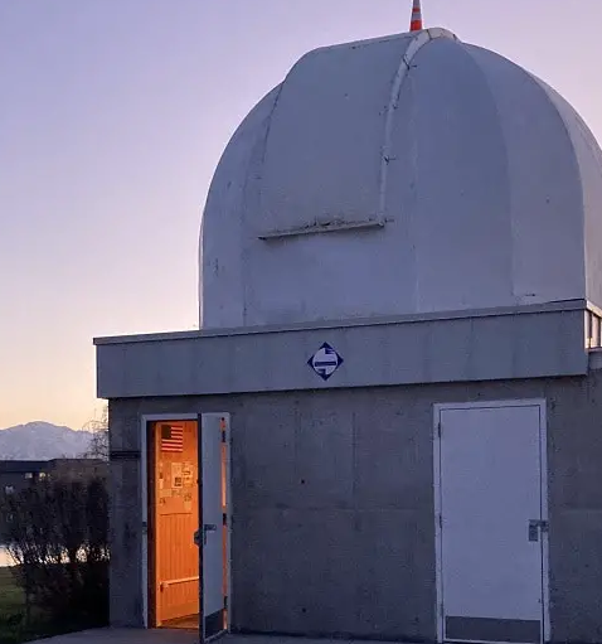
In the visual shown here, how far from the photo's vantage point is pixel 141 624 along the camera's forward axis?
12625 mm

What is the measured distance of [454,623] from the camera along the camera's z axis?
11.1m

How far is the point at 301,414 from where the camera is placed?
12010 mm

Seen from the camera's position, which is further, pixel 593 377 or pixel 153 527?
pixel 153 527

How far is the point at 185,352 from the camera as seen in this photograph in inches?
495

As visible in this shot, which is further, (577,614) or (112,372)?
(112,372)

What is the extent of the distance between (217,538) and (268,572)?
26.5 inches

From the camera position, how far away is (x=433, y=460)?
1136cm

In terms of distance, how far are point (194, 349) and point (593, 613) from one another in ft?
15.6

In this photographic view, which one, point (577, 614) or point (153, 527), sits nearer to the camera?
point (577, 614)

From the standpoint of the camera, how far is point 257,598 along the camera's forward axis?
39.4 feet

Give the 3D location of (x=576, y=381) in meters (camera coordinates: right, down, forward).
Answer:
(2.48, 0.53, 10.84)

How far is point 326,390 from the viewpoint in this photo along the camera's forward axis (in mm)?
11879

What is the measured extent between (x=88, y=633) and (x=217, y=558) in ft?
5.72

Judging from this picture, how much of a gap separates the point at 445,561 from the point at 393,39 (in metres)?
6.17

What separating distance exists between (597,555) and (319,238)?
446cm

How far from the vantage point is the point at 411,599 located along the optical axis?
11.3m

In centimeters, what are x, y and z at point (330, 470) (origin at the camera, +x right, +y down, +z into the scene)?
(29, 147, 1183)

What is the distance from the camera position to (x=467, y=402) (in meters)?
11.2

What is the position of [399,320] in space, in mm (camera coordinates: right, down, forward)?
(945, -11, 11494)

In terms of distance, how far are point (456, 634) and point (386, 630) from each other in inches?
28.0
